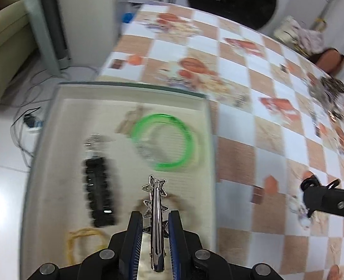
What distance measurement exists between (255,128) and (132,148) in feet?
0.661

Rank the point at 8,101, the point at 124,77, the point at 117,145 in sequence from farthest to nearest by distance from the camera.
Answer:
1. the point at 8,101
2. the point at 124,77
3. the point at 117,145

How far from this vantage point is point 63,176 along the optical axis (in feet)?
0.679

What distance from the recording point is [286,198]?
0.261 m

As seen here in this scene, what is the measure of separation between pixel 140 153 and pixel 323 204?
205 mm

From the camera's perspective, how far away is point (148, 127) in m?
0.260

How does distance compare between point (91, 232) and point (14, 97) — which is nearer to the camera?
point (91, 232)

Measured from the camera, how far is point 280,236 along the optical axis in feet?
0.759

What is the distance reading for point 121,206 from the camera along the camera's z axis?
206mm

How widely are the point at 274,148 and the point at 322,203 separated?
0.194 metres

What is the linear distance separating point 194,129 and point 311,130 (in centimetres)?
27.9

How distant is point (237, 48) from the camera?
1.320 feet

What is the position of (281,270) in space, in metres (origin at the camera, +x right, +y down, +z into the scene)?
(0.168, 0.181, 0.208)

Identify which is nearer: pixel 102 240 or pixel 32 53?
pixel 102 240

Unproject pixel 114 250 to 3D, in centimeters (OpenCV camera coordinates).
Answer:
(-2.6, 5.1, 7.9)

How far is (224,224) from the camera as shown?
226 millimetres

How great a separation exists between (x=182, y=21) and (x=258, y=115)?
279 mm

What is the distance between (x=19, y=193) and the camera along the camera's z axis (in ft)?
2.124

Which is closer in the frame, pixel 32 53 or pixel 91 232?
pixel 91 232

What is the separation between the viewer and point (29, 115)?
2.381ft

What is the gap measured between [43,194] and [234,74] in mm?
372

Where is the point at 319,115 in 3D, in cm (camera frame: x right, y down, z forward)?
(36.2, -7.4, 38.0)

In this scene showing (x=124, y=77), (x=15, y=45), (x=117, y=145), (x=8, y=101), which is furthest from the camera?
(x=8, y=101)
